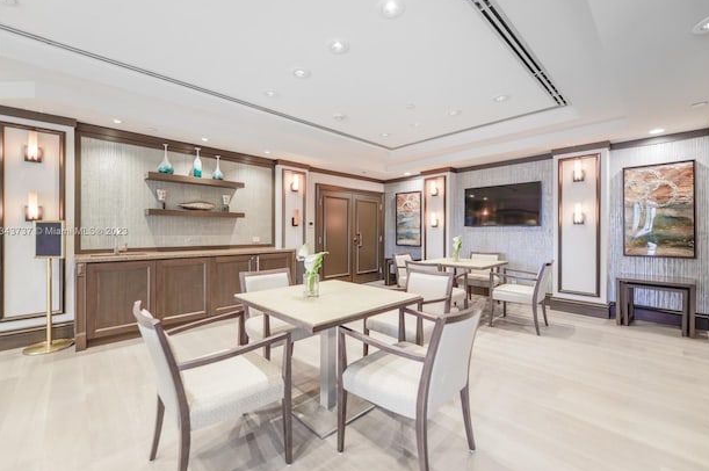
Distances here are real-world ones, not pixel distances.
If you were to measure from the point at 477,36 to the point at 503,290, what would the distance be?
126 inches

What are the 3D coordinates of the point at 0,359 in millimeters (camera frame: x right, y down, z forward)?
(-3595, 1253, 3118)

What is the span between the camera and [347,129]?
4.68 m

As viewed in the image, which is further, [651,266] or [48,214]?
[651,266]

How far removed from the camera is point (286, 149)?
5132 millimetres

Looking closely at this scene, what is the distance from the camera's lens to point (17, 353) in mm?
3258

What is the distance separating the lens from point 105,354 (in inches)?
130

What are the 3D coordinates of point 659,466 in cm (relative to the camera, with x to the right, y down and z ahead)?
(174, 132, 181)

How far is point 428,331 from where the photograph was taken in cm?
335

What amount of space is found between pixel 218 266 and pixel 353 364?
10.2 ft

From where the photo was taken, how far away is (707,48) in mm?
2284

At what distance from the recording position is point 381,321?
9.34ft

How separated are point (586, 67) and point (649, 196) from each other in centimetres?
292

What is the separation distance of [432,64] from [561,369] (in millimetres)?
3130

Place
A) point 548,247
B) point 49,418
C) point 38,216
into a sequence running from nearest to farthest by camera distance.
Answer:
point 49,418 → point 38,216 → point 548,247

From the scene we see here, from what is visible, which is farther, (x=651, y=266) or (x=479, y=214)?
(x=479, y=214)

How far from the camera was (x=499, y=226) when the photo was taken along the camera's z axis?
238 inches

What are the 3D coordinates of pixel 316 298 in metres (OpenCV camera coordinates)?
(-0.30, 0.49, 2.41)

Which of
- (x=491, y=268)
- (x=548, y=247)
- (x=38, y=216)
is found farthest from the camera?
(x=548, y=247)

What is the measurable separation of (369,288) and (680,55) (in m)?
3.02

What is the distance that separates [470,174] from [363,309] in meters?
5.25

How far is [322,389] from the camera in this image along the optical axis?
7.79 ft
